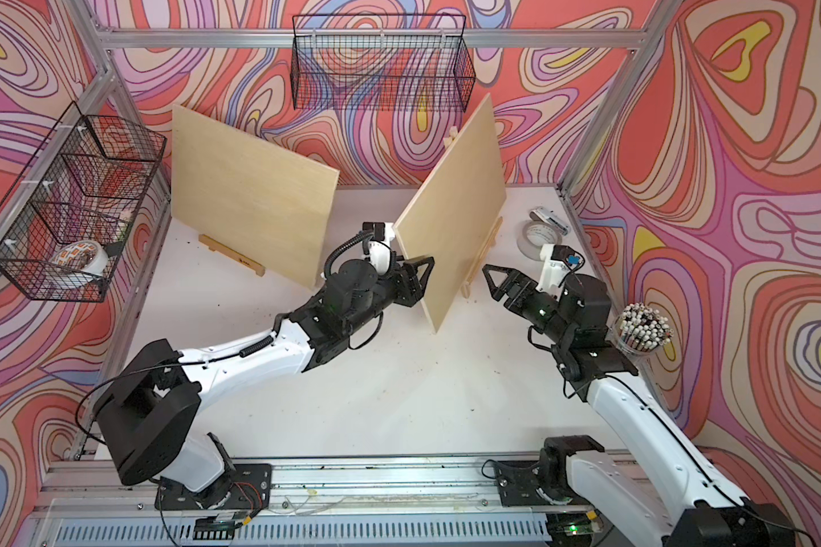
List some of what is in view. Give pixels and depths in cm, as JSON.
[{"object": "patterned tape roll in basket", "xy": [92, 257], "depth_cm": 72.7}, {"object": "small silver metal object", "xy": [548, 216], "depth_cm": 112.2}]
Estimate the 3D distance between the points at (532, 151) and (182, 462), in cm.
110.3
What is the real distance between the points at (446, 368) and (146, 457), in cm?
62.9
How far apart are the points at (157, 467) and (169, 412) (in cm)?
7.6
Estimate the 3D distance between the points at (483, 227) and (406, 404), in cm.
43.5
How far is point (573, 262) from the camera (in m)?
0.719
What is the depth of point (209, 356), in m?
0.484
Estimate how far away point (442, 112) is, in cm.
109.4
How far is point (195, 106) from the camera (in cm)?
106.2
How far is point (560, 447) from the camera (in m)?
0.657
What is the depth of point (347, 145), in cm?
115.9
